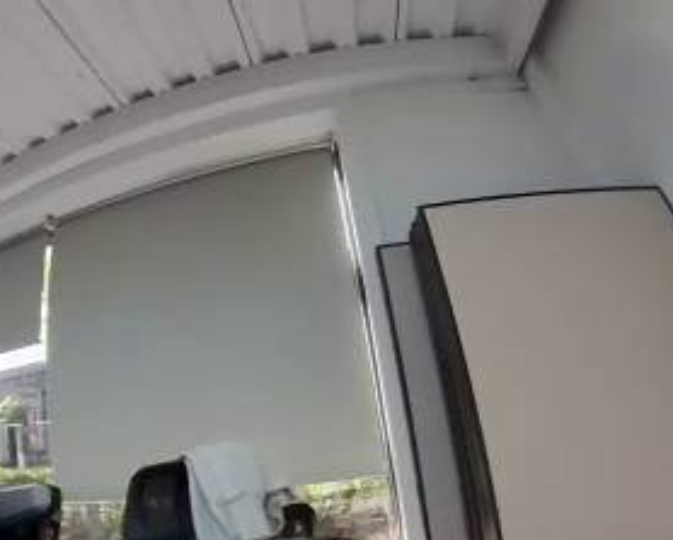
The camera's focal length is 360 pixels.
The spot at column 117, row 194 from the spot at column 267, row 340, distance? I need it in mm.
1301 millimetres.
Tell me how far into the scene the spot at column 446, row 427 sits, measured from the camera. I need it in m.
1.091 metres.
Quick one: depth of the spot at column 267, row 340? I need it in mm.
1622 millimetres.
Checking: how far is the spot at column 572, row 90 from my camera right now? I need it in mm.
1511 millimetres.
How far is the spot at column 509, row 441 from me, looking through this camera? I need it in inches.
29.5 inches.
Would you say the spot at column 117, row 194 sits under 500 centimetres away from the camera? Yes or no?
Yes.
